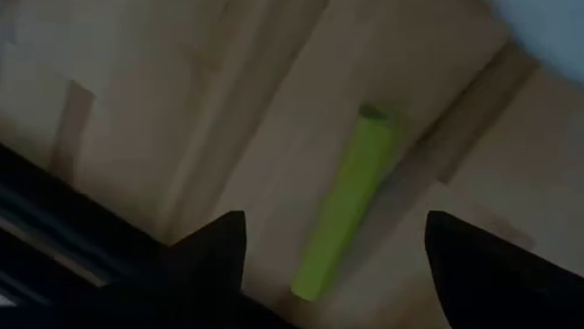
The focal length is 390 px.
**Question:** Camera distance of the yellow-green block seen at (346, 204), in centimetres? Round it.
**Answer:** 14 cm

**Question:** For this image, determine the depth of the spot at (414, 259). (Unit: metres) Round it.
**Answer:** 0.16 m

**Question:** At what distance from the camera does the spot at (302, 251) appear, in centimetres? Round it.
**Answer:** 17 cm

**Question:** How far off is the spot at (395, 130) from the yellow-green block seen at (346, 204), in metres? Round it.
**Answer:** 0.03 m

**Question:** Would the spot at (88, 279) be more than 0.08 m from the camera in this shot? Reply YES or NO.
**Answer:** YES

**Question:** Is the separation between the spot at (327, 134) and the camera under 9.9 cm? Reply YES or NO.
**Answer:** NO

